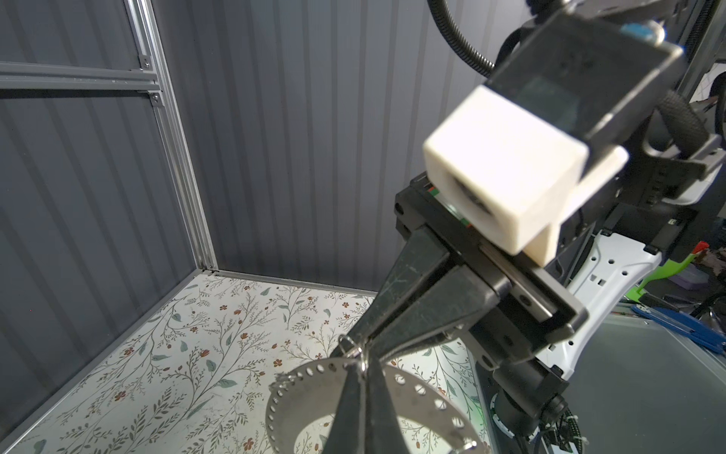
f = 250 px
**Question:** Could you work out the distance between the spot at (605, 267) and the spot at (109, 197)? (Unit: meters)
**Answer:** ~0.853 m.

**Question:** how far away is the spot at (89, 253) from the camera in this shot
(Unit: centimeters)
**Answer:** ~47.9 cm.

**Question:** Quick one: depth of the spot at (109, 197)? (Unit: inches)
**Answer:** ~19.8 in.

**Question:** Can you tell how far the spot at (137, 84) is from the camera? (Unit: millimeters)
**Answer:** ~515 mm.

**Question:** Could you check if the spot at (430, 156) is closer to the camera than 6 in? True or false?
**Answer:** True.

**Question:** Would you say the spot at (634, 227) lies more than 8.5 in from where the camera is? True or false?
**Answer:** True.

